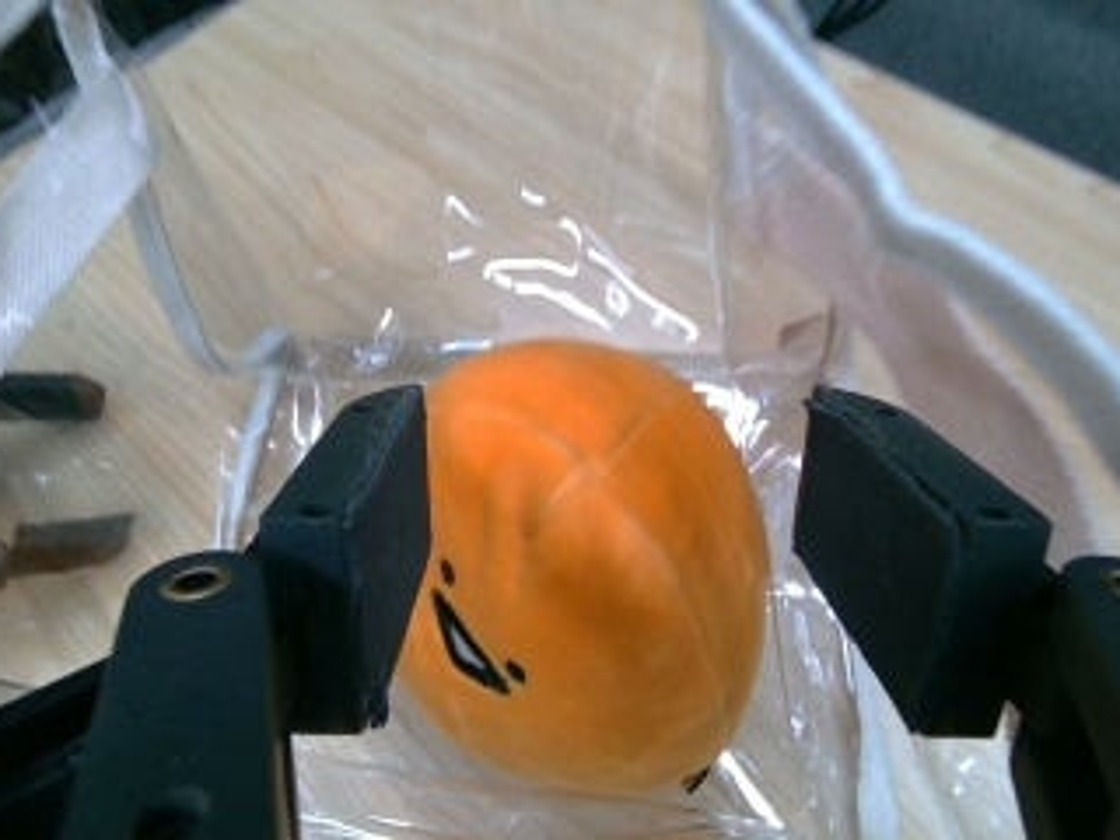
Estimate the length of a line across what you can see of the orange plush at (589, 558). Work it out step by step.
Physical span ≈ 10.3 cm
Endpoints: (568, 790), (610, 348)
Span in the image = √((610 − 568)² + (790 − 348)²) = 444 px
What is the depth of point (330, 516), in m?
0.07
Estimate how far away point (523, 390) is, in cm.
16.7
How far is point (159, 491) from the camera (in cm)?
31.7
